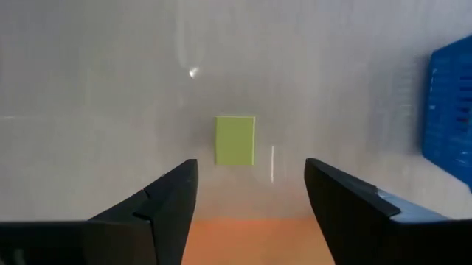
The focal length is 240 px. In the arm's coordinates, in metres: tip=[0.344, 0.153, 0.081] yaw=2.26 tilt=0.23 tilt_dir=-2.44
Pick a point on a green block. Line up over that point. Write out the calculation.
Green block: pixel (235, 140)
Where the gripper would land: (249, 142)
Offset right in the image ≈ -0.010 m
Offset up in the image ≈ 0.002 m
Image right, in the arm's axes = (cos(yaw), sin(yaw)) = (cos(2.26), sin(2.26)) = (-0.636, 0.772)
Image up, in the arm's axes = (-sin(yaw), cos(yaw)) = (-0.772, -0.636)
Move = offset right * image right + offset up * image up = -0.010 * (-0.636, 0.772) + 0.002 * (-0.772, -0.636) = (0.005, -0.009) m
Target = tip + move = (0.344, 0.153) + (0.005, -0.009) = (0.349, 0.144) m
Distance to move = sqrt(0.005^2 + (-0.009)^2) = 0.010 m
Lined up already (within 0.02 m)? 0.010 < 0.02, so yes
